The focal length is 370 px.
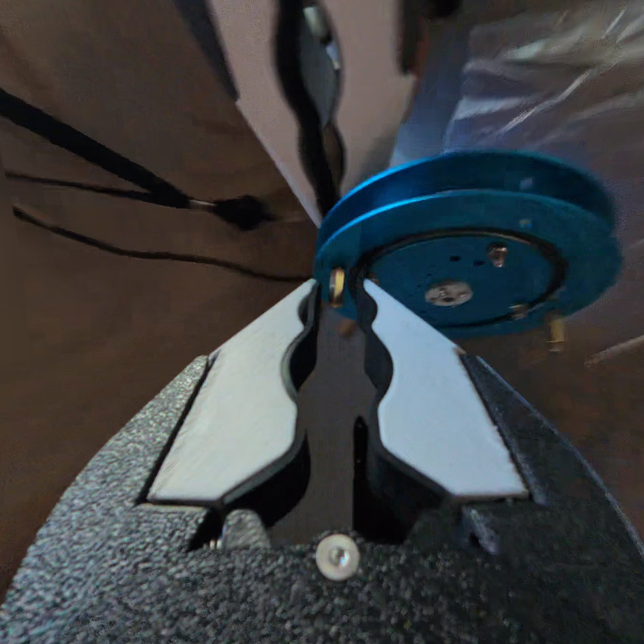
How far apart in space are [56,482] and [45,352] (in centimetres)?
7.4

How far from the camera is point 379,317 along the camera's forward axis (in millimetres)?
108

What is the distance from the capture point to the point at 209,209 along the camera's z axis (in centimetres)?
30.7

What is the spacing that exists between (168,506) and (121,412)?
0.206m

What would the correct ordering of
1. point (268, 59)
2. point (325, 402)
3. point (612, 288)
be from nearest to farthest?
point (268, 59) → point (612, 288) → point (325, 402)

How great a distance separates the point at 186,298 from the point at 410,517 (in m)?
0.248

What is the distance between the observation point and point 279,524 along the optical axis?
10.01 inches

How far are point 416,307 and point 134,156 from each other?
0.766ft

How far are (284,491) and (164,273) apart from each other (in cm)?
24.0

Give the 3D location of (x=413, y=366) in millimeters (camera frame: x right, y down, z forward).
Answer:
(23, 11, 90)

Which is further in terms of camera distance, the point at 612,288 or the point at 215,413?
the point at 612,288

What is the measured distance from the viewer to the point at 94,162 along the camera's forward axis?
0.256 m

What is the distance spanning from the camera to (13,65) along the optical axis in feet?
0.774

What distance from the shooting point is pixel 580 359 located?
17.9 centimetres

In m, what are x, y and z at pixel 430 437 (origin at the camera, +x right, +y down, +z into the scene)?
(0.022, 0.023, 0.072)

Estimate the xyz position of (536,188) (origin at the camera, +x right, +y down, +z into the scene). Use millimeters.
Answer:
(62, -38, 103)

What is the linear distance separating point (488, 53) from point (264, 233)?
212 millimetres

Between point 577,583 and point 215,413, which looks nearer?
point 577,583

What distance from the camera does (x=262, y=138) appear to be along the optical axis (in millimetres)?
136

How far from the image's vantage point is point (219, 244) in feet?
1.024

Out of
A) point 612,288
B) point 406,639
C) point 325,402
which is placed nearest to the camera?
point 406,639

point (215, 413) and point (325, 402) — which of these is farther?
point (325, 402)

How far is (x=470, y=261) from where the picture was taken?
13.1 centimetres
